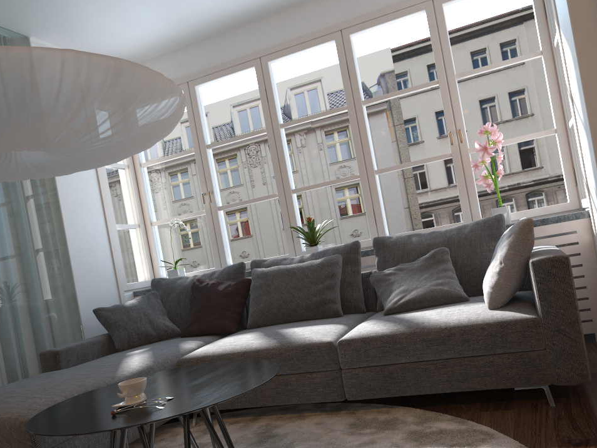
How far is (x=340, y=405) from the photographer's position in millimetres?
2955

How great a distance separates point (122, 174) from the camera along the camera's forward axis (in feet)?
131

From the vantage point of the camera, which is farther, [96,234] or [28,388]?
[96,234]

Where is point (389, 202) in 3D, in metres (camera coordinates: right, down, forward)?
(9.67, -2.27, 58.98)

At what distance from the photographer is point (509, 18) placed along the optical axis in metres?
53.2

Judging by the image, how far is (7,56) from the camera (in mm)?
1741

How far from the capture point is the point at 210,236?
15.5 ft

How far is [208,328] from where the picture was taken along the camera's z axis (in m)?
3.65

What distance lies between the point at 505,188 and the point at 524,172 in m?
2.23

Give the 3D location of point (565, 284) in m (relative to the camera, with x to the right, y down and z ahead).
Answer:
(1.14, 0.26, 2.34)

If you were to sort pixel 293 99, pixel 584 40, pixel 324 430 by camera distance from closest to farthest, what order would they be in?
pixel 324 430 < pixel 584 40 < pixel 293 99

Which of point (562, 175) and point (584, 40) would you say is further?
point (562, 175)

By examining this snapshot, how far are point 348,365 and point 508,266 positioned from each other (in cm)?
90

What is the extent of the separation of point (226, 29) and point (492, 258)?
2967mm

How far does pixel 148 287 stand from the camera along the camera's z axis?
15.9 feet

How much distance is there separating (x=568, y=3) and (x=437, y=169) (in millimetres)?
56510

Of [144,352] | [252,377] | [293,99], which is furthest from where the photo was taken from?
[293,99]

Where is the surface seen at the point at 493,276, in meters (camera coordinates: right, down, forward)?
(0.95, 0.26, 2.67)

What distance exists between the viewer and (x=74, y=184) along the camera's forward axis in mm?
4264

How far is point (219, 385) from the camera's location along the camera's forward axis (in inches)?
70.9

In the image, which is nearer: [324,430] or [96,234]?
[324,430]

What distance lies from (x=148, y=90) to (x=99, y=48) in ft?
9.16

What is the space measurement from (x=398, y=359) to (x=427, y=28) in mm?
26651
